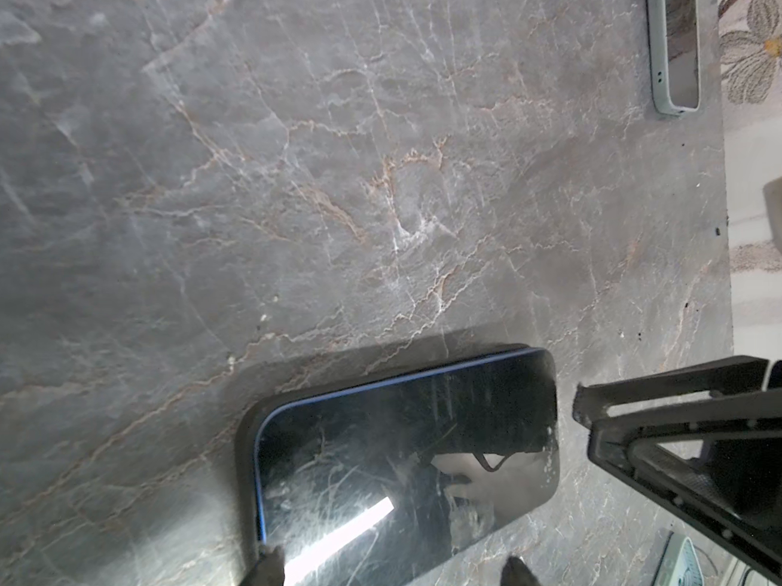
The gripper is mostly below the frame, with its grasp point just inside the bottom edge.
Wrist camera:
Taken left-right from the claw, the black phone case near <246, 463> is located 0.042 m to the left.
